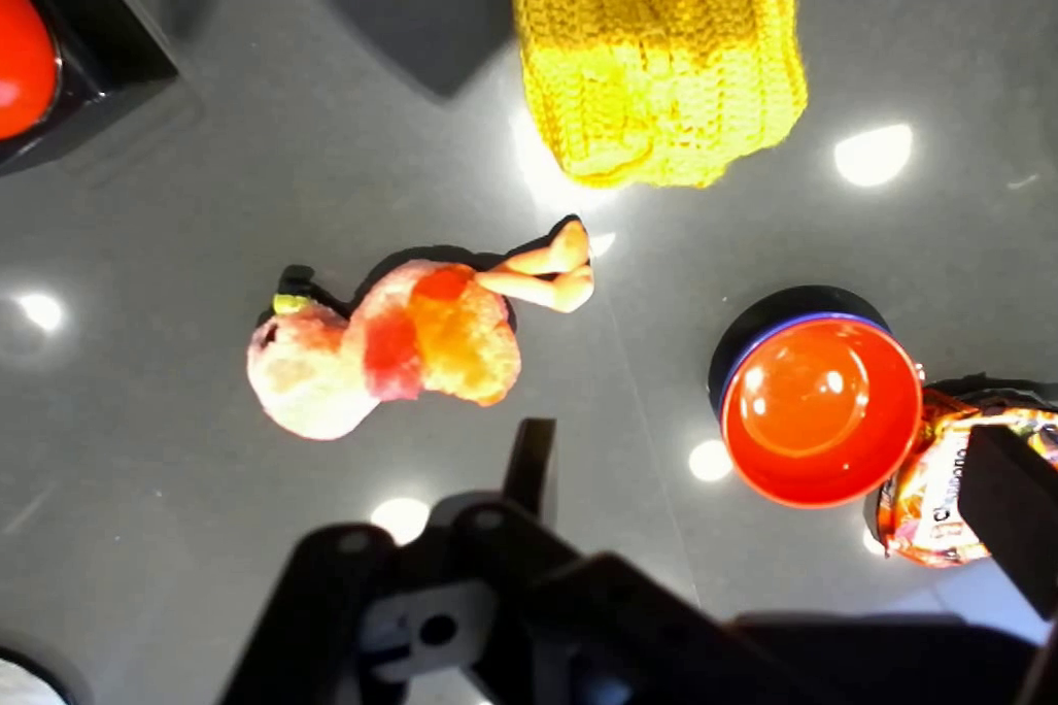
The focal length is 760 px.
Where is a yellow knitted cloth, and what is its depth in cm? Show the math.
Pixel: (661, 78)
Endpoints: (526, 93), (807, 93)
Apparent size = 807 - 526 = 281 px
True size ≈ 16.8 cm
Depth = focal length * true size / apparent size = 760 * 16.8 / 281 = 45.4 cm
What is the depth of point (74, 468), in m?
0.537
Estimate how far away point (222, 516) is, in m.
0.566
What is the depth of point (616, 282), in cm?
51.7
